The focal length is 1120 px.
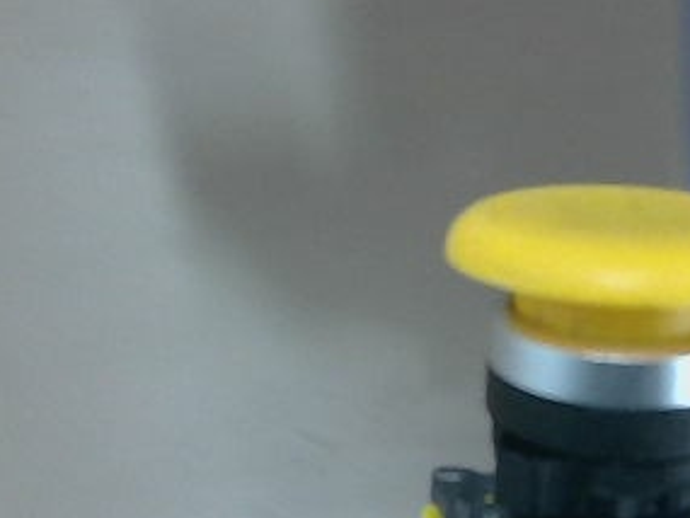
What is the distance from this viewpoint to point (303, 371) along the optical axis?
0.238 m

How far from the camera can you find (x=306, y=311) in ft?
0.769

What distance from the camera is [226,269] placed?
23.2 centimetres

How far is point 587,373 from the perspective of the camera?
0.116m

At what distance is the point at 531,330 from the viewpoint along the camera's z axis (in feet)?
0.400

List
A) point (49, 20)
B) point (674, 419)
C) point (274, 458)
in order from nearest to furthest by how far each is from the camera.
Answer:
point (674, 419)
point (49, 20)
point (274, 458)

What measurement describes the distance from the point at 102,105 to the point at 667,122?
0.111 m

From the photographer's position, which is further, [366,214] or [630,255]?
[366,214]

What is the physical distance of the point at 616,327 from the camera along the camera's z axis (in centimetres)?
11.8

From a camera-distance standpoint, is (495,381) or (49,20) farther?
(49,20)

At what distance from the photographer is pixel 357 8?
0.712 ft

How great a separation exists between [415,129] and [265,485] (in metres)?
0.083

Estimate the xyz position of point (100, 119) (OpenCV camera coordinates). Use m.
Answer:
(-0.047, -0.027, 0.224)

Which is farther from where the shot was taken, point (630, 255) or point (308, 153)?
point (308, 153)

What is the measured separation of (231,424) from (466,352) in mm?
52

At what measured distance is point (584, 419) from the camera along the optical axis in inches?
4.58

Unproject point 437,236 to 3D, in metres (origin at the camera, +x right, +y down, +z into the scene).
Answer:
(0.019, -0.005, 0.230)

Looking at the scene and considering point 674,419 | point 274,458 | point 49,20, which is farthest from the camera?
point 274,458

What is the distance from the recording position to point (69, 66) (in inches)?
8.70

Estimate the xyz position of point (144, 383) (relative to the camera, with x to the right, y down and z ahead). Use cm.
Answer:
(-4.1, 2.6, 23.9)

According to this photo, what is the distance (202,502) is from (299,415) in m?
0.028

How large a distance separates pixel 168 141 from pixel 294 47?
0.031 meters
